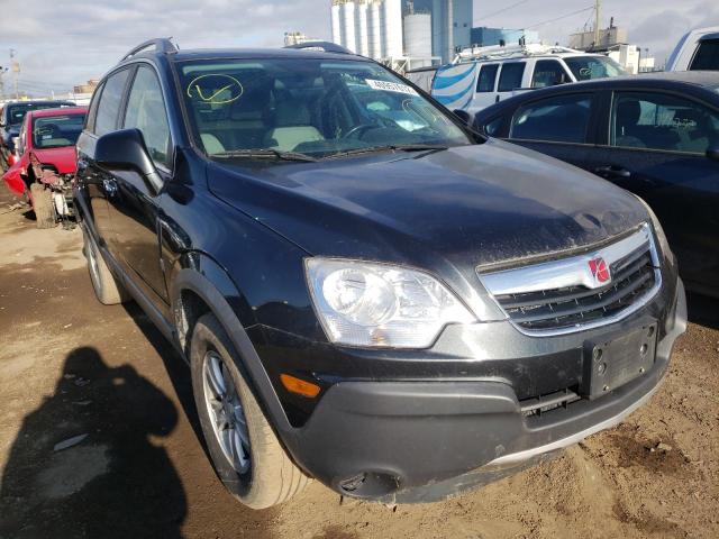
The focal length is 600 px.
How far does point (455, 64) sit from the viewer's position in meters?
14.7

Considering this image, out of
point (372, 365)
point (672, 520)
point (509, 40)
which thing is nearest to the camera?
point (372, 365)

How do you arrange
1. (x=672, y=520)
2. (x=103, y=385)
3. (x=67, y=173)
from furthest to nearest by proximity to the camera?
1. (x=67, y=173)
2. (x=103, y=385)
3. (x=672, y=520)

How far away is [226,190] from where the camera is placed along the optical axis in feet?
7.59

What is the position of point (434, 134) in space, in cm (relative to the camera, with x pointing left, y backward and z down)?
(-40, -319, -72)

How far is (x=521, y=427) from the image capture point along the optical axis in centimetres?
181

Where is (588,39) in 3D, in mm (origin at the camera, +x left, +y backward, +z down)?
(-15376, -40250, -15451)

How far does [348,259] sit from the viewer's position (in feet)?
6.01

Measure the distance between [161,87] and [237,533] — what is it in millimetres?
2088

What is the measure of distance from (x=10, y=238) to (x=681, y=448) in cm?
835

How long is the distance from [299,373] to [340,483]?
1.20 feet

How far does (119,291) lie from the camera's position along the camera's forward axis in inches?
192

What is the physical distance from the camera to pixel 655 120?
4172 millimetres

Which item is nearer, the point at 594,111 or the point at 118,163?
the point at 118,163

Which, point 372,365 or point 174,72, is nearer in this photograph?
point 372,365

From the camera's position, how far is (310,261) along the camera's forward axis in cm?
186

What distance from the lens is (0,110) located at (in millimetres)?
18453

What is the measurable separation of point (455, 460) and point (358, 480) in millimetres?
313

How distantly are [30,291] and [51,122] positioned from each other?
15.4 feet

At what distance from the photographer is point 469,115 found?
3.77 metres

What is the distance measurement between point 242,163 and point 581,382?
1.58 m

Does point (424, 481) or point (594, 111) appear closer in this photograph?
point (424, 481)

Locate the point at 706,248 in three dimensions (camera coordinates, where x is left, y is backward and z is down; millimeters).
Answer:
(-2122, -3664, -127)
